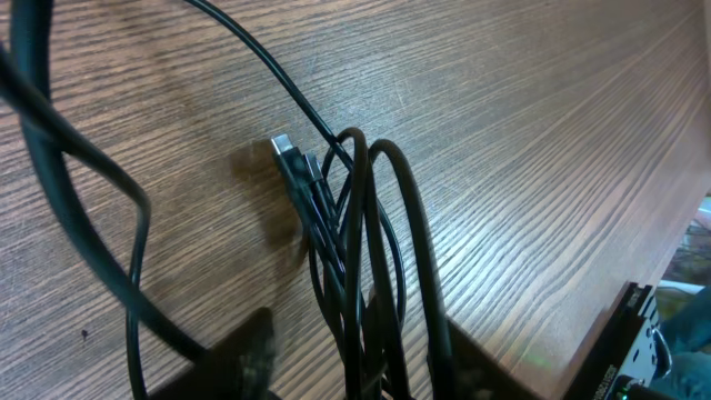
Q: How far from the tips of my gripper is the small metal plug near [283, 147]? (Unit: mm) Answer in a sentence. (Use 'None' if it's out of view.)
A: Distance is 89 mm.
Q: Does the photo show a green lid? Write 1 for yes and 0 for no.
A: 0
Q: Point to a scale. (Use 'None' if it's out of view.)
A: None
